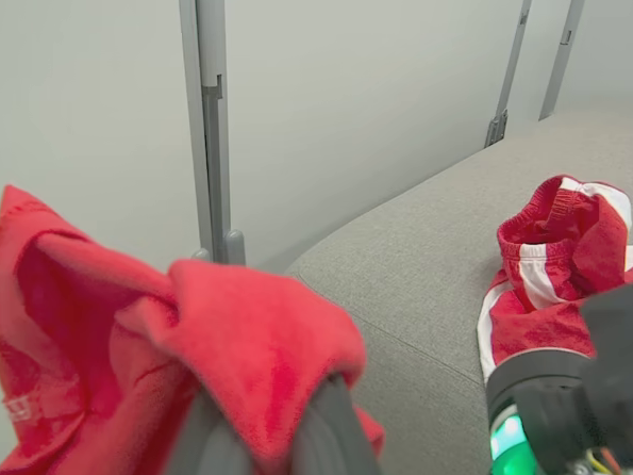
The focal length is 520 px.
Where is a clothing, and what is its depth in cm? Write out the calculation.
Position in the image: (569, 257)
Edge pixels: (481, 362), (629, 200)
Apparent size = sqrt((629 - 481)^2 + (362 - 200)^2) = 219 px
True size ≈ 19.3 cm
Depth = focal length * true size / apparent size = 520 * 19.3 / 219 = 45.8 cm
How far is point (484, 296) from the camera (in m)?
0.53
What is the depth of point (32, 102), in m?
0.56
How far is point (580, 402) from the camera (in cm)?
9.0
